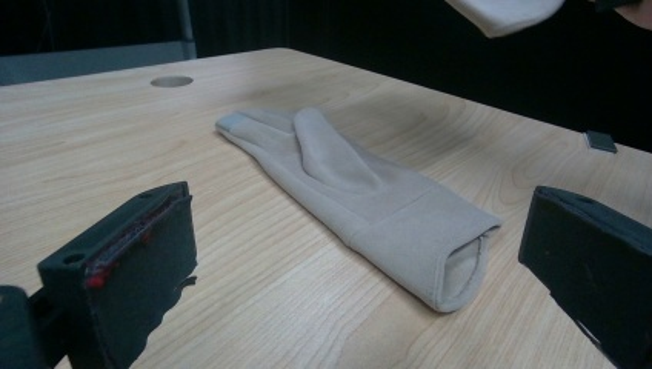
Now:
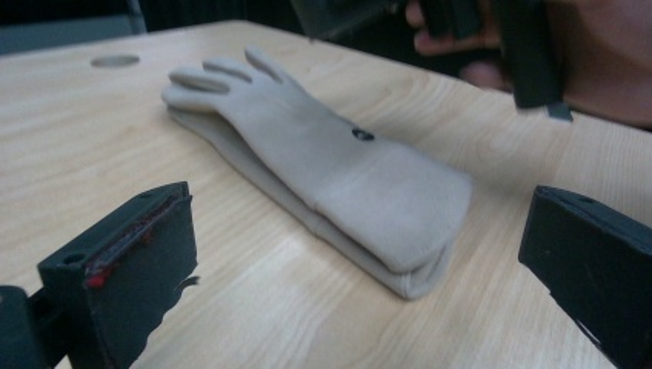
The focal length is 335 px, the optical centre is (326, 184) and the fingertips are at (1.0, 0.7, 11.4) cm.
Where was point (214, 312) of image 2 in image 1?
[252, 312]
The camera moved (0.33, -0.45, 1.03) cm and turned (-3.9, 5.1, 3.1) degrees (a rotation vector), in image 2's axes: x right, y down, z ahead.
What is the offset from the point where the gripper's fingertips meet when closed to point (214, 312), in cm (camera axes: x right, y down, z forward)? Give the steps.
In image 1: (252, 312)
Lens distortion: small
Corrected for the turn = (252, 312) rotated by (3.9, -5.1, -3.1) degrees = (229, 294)
Disparity in y = 294 - 312 = -18 px
Pixels from centre = 294 - 184 = 110 px
Depth = (focal length · move down - pixels from centre · move ahead) / disparity = (335 · (-0.45) - 110 · 1.03) / (-18) = (-150.75 - 113.3) / (-18) = -264.05 / (-18) = 14.7 cm
Right of the camera = (x - centre x) · depth / focal length = (214 - 326) · 14.7 / 335 = -4.9 cm
Down from the camera = (y - centre y) · depth / focal length = (312 - 184) · 14.7 / 335 = 5.6 cm
From the fingertips = (right, down, depth) - fingertips = (-4.9, 5.6, 14.7) - (1.0, 0.7, 11.4) = (-5.9, 4.9, 3.3) cm
Between the fingers? no
